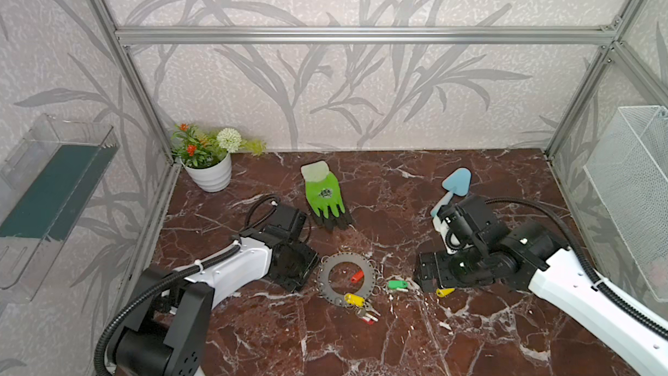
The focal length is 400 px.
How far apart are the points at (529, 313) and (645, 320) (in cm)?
49.4
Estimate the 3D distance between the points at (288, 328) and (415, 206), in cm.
46.5
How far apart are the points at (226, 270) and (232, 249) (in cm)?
7.0
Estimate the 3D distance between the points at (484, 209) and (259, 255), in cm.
35.2
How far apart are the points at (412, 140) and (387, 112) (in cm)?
13.6
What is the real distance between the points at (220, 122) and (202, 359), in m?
0.82
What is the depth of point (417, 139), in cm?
124.6
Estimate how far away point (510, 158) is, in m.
1.22
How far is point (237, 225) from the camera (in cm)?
106.9
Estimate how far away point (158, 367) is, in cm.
45.4
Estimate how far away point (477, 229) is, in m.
0.59
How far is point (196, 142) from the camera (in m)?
1.02
